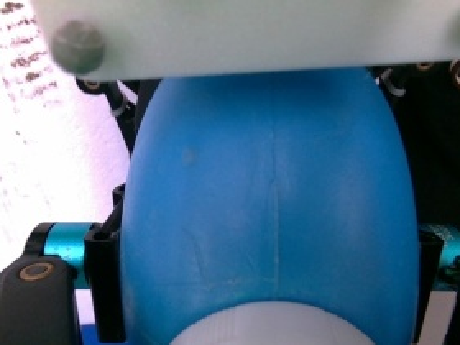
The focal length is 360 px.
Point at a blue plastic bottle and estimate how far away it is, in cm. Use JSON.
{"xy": [270, 217], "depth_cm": 6.7}
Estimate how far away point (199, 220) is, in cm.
6.8
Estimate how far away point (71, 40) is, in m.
0.05
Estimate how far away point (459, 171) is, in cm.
34.4
